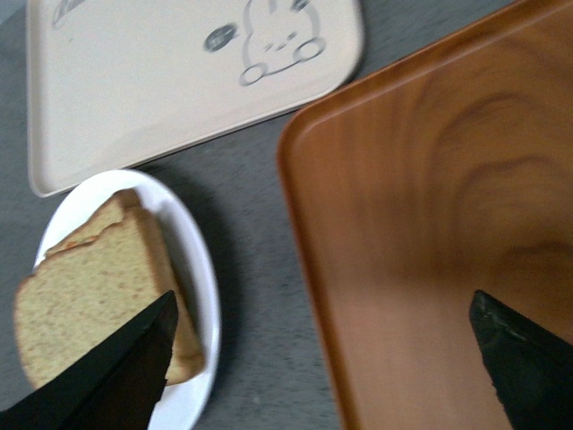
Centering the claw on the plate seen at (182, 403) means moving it 80 mm left and 161 mm down.
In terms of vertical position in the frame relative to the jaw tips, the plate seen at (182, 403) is further down.
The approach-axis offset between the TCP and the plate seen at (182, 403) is 71 mm.
